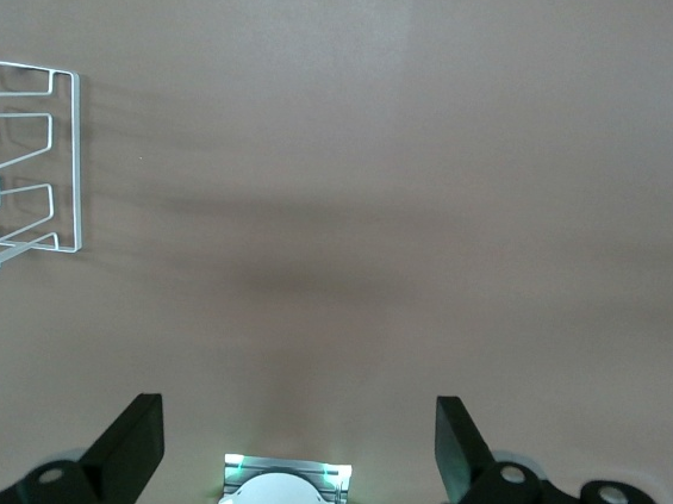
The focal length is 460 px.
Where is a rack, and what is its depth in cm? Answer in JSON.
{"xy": [19, 198], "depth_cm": 59.1}
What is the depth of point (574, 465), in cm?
71.5
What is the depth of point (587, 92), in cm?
55.6
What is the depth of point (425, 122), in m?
0.566
